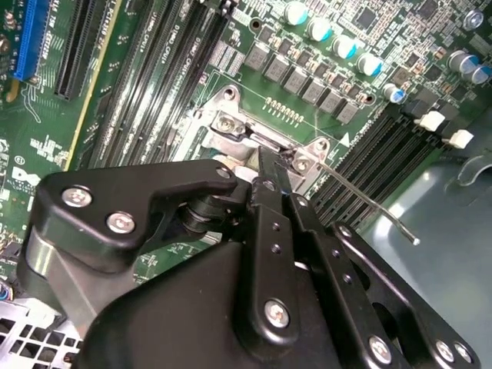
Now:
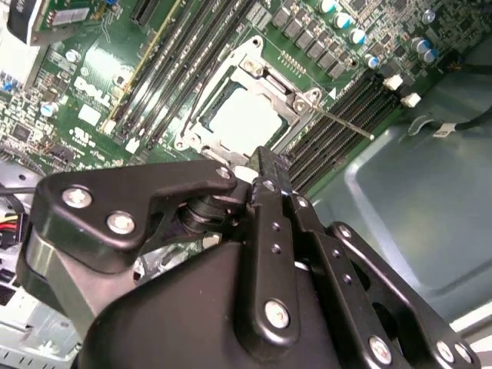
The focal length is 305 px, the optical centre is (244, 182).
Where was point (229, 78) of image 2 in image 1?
[201, 145]
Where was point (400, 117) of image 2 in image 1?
[441, 156]
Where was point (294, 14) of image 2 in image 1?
[276, 49]
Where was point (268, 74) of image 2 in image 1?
[252, 133]
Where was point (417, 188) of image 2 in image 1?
[490, 277]
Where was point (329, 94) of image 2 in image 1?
[340, 141]
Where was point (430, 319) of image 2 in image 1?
on the gripper
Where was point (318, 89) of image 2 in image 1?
[324, 138]
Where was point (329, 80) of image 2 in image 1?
[337, 124]
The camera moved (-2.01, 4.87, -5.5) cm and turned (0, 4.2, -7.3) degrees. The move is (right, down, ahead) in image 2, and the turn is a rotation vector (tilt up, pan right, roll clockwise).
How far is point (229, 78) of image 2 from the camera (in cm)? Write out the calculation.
Match in image 1: (201, 145)
Lens distortion: small
Corrected for the turn = (201, 145) rotated by (0, -4.2, 7.3) degrees = (183, 138)
Shift in y = 138 - 78 = 60 px
Pixels from centre = 138 - 182 = -44 px
Depth = (focal length * move down - pixels from centre * move ahead) / shift = (305 * 4.87 - (-44) * (-5.5)) / 60 = (1485.35 - 242) / 60 = 1243.35 / 60 = 20.7 cm
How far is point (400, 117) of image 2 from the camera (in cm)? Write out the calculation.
Match in image 1: (441, 156)
Lens distortion: small
Corrected for the turn = (441, 156) rotated by (0, -4.2, 7.3) degrees = (412, 180)
Shift in y = 180 - 117 = 63 px
Pixels from centre = 180 - 182 = -2 px
Depth = (focal length * move down - pixels from centre * move ahead) / shift = (305 * 4.87 - (-2) * (-5.5)) / 63 = (1485.35 - 11) / 63 = 1474.35 / 63 = 23.4 cm
